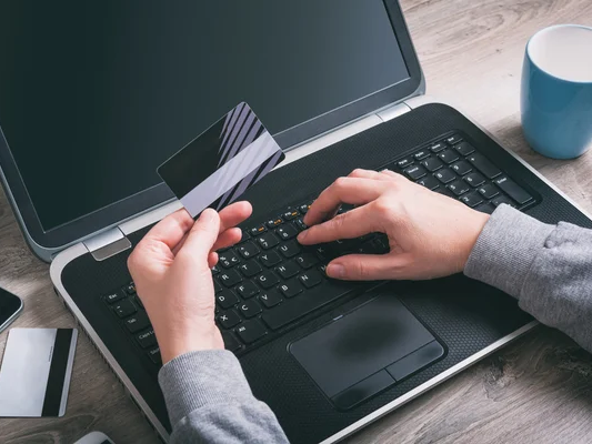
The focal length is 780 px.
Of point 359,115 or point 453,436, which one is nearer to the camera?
point 453,436

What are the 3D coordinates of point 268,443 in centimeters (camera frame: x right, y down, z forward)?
(-2, 19, 66)

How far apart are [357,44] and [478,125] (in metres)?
0.19

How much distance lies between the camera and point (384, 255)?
0.83 meters

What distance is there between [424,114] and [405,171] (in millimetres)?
117

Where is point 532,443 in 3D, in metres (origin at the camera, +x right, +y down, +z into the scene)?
(0.22, 0.21, 0.74)

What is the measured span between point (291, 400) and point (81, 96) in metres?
0.39

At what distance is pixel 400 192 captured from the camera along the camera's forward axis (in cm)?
85

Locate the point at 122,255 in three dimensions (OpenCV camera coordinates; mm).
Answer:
(-192, 37, 862)

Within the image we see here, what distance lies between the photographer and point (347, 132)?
3.29 ft

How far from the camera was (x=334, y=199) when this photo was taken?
2.82 feet

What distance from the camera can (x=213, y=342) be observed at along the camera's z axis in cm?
73

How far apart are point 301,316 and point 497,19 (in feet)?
2.13

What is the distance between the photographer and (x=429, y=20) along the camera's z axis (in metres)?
1.20

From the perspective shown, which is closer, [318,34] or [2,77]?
[2,77]

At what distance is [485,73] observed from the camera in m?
1.13

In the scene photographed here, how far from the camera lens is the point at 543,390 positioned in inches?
30.6

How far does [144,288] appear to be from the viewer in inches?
28.5

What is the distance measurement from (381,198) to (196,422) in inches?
12.7

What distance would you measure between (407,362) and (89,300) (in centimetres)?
34

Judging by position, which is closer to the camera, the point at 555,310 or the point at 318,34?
the point at 555,310
